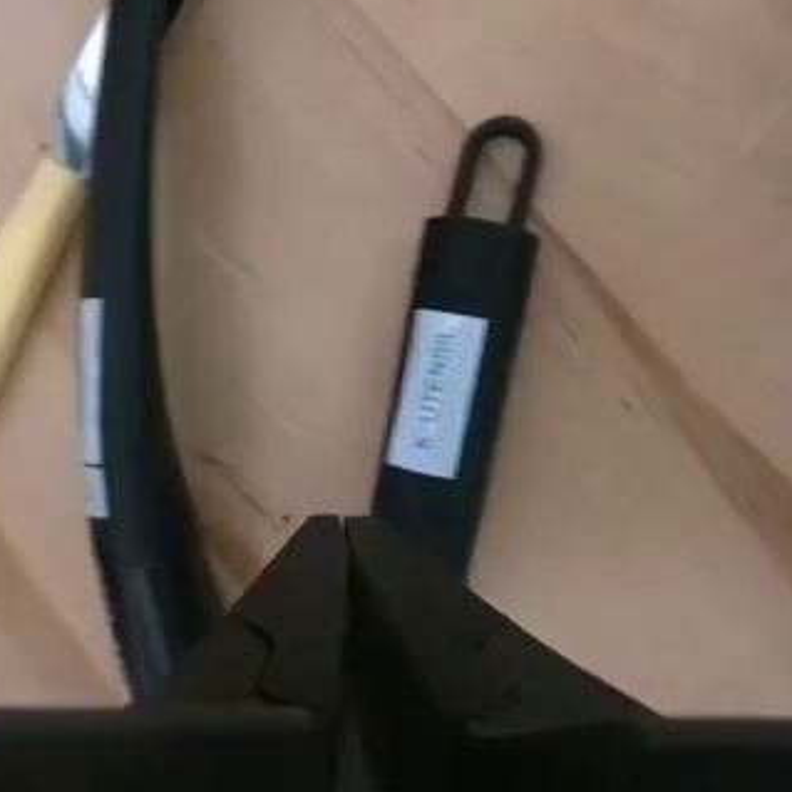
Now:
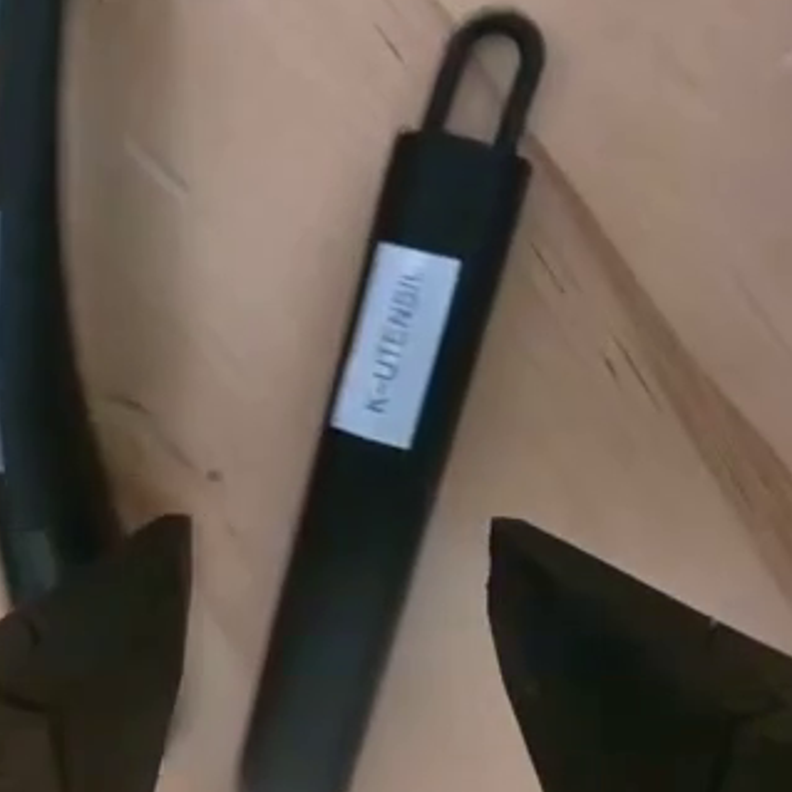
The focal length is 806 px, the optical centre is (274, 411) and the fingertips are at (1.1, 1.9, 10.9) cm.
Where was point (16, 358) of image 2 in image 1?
[121, 421]
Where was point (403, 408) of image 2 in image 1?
[446, 443]
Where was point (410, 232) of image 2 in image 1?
[443, 299]
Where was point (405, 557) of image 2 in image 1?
[459, 574]
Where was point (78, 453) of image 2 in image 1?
[174, 500]
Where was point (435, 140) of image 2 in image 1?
[458, 223]
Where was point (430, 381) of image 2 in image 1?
[468, 419]
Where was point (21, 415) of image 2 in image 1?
[125, 468]
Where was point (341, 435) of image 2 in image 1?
[395, 471]
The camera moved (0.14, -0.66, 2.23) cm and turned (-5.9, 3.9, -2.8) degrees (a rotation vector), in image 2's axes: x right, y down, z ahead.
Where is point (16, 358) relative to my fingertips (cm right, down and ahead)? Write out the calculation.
In image 1: (121, 421)
Lens distortion: small
Without the rotation = (121, 421) rotated by (5.9, -3.9, 2.8) degrees = (64, 328)
Disparity in x = 64 − 16 = 48 px
Pixels from centre = 64 − 274 = -210 px
Depth = (focal length × move right − pixels from centre × move ahead) ÷ disparity = (806 × 0.14 − (-210) × 2.23) ÷ 48 = (112.84 − (-468.3)) ÷ 48 = 581.14 ÷ 48 = 12.1 cm
Right of the camera = (x − centre x) × depth ÷ focal length = (16 − 274) × 12.1 ÷ 806 = -3.9 cm
Down from the camera = (y − centre y) × depth ÷ focal length = (358 − 411) × 12.1 ÷ 806 = -0.8 cm
From the fingertips = (right, down, depth) − fingertips = (-3.9, -0.8, 12.1) − (1.1, 1.9, 10.9) = (-5.0, -2.7, 1.2) cm
Between the fingers? no
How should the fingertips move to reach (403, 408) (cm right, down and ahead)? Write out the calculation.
In image 1: (446, 443)
Lens distortion: small
Without the rotation = (446, 443) rotated by (5.9, -3.9, 2.8) degrees = (390, 367)
Disparity in y = 367 − 408 = -41 px
Pixels from centre = 367 − 411 = -44 px
Depth = (focal length × move down − pixels from centre × move ahead) ÷ disparity = (806 × (-0.66) − (-44) × 2.23) ÷ (-41) = (-531.96 − (-98.12)) ÷ (-41) = -433.84 ÷ (-41) = 10.6 cm
Right of the camera = (x − centre x) × depth ÷ focal length = (403 − 274) × 10.6 ÷ 806 = 1.7 cm
Down from the camera = (y − centre y) × depth ÷ focal length = (408 − 411) × 10.6 ÷ 806 = 0.0 cm
From the fingertips = (right, down, depth) − fingertips = (1.7, 0.0, 10.6) − (1.1, 1.9, 10.9) = (0.6, -1.9, -0.3) cm
Between the fingers? no
